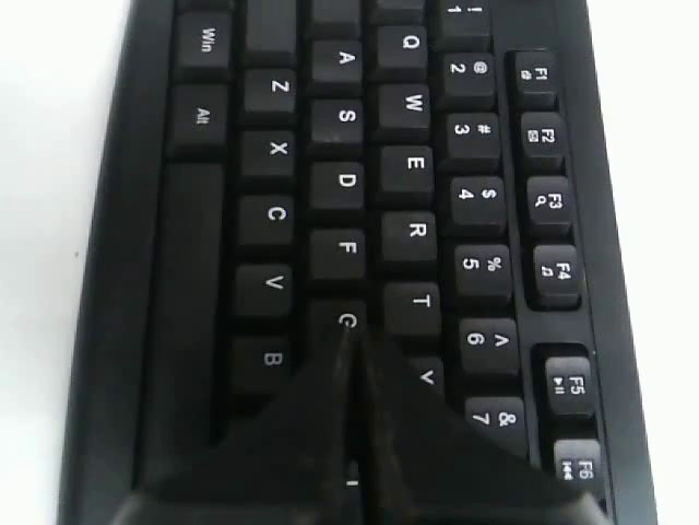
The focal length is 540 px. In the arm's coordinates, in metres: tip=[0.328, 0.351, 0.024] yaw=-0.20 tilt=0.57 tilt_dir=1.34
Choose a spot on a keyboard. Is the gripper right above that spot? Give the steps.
Keyboard: pixel (323, 166)
Where the gripper would land: (353, 388)
Offset right in the picture ≈ -0.009 m
Offset up in the picture ≈ 0.057 m
Picture right, in the arm's axes = (cos(yaw), sin(yaw)) = (cos(-0.20), sin(-0.20)) = (0.980, -0.199)
Picture up, in the arm's axes = (-sin(yaw), cos(yaw)) = (0.199, 0.980)
Move = offset right × picture right + offset up × picture up = -0.009 × (0.980, -0.199) + 0.057 × (0.199, 0.980) = (0.003, 0.058) m
Goal = tip + move = (0.328, 0.351) + (0.003, 0.058) = (0.331, 0.409) m
Distance to move = √(0.003² + 0.058²) = 0.058 m
Lined up (within 0.02 m)? 0.058 ≥ 0.02, so no
